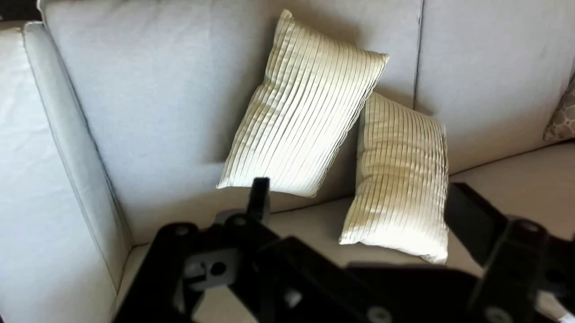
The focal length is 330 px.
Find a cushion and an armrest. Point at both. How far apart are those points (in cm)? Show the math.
Cushion: pixel (322, 73), depth ≈ 75.0 cm
Armrest: pixel (64, 238), depth ≈ 76.7 cm
Gap in the image plane ≈ 70.7 cm
Depth gap = 76.7 − 75.0 = 1.7 cm
Straight-line distance = √(gap in the image plane² + depth gap²) = √(70.7² + 1.7²) = 70.7 cm
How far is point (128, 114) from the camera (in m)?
0.759
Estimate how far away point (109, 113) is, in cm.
74.7
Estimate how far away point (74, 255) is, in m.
0.783
